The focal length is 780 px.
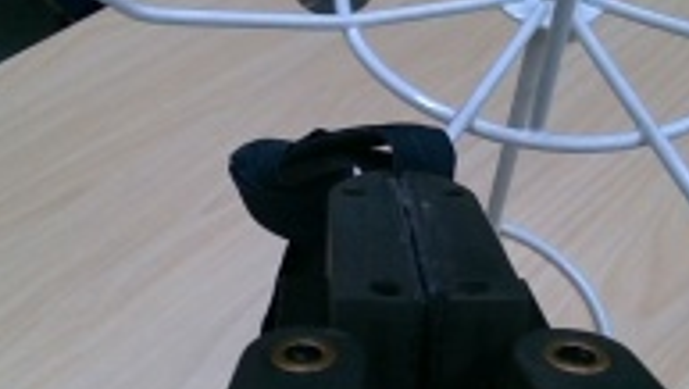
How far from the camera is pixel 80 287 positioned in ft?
1.219

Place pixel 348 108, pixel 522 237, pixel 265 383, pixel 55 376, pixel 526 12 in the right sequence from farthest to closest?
pixel 348 108
pixel 522 237
pixel 55 376
pixel 526 12
pixel 265 383

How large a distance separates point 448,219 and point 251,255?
0.928 feet

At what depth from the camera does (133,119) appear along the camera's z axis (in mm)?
438

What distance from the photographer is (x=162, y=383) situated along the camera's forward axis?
0.342 meters

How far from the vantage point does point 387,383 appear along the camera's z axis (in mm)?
87

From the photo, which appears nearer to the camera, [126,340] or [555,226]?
[126,340]

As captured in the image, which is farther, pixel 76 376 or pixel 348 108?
pixel 348 108

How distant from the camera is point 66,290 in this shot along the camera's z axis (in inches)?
14.59

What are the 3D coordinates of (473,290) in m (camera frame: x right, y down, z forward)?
(0.015, 0.011, 0.089)

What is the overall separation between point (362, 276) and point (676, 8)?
0.482 metres

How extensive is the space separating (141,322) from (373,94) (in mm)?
187

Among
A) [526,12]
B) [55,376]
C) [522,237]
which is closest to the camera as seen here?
[526,12]

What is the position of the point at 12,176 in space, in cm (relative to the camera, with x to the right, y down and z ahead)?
(-17.7, -0.9, 41.2)

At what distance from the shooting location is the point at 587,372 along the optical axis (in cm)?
7.4

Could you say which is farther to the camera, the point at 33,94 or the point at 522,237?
the point at 33,94

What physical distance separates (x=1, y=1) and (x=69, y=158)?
116.1cm

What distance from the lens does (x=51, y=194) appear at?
1.329 ft

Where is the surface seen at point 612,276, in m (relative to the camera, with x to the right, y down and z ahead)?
(0.132, 0.041, 0.380)

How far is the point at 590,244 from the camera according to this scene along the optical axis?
0.392 meters

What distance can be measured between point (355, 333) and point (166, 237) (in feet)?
1.040

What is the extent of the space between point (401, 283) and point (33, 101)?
0.406m

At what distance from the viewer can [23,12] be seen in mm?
1410
